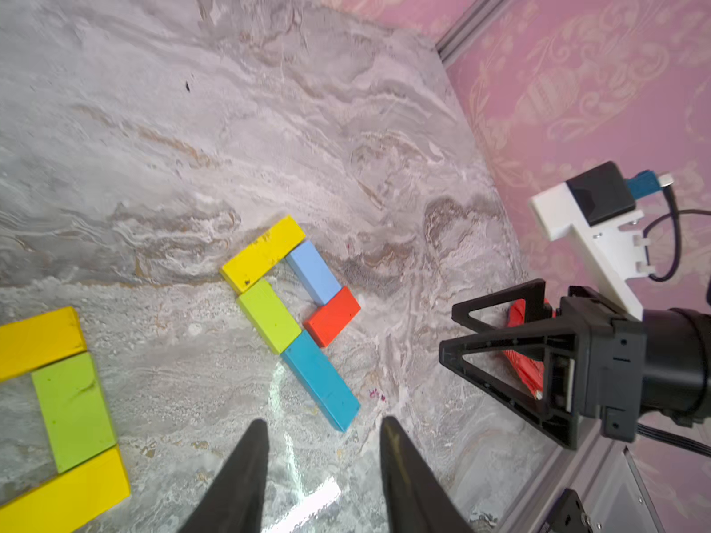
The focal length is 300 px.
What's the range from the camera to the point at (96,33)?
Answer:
253 millimeters
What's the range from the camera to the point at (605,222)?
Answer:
200 millimeters
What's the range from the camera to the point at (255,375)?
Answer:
257 millimeters
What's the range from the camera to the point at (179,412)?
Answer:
218 millimeters
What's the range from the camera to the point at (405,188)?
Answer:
447 millimeters
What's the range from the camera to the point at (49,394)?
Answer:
168 millimeters
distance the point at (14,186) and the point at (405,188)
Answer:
412 millimeters
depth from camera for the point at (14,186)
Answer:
192 millimeters
